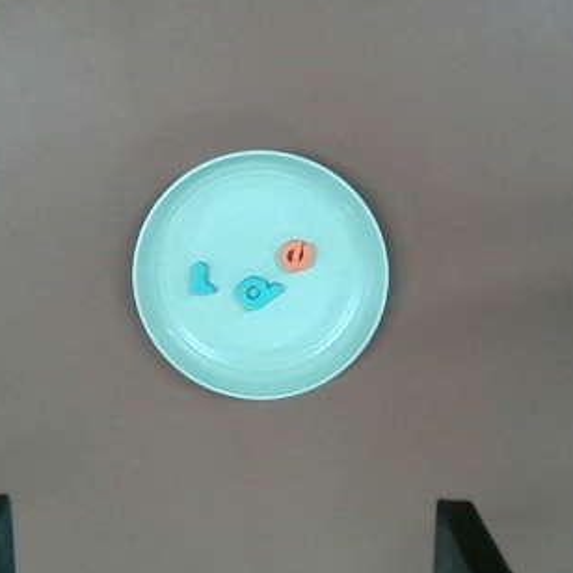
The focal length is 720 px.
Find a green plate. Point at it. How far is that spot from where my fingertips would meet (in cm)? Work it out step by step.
Where the fingertips would meet: at (230, 516), depth ≈ 16.4 cm
Green plate: at (237, 356), depth ≈ 59.3 cm
Ahead = object depth - fingertip depth = 59.3 - 16.4 = 42.9 cm
Right of the fingertips ≈ -2.3 cm
Down from the fingertips ≈ 2.4 cm
Distance = √(ahead² + right² + down²) = √(42.9² + (-2.3)² + 2.4²) = 43.0 cm
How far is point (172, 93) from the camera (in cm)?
55.7
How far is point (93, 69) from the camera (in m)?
0.553
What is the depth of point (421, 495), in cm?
62.5
